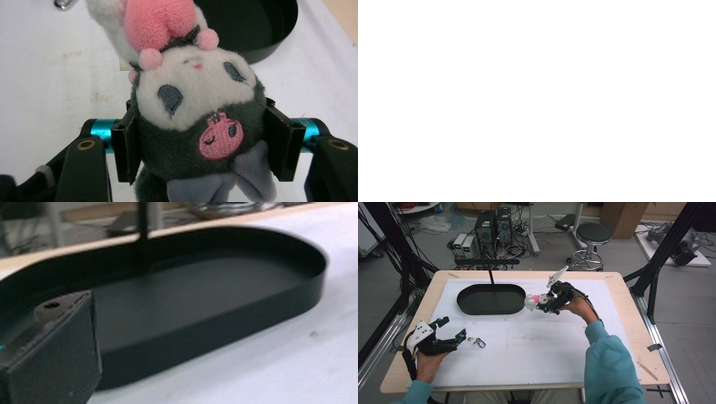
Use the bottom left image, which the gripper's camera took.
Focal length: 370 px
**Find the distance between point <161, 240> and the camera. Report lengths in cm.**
38.6

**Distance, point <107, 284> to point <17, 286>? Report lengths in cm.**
7.6

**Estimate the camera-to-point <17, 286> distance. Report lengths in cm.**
31.5

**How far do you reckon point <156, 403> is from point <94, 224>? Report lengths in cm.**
243.4

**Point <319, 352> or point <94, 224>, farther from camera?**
point <94, 224>

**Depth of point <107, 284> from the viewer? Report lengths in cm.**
35.7

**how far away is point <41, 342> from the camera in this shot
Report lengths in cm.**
7.3

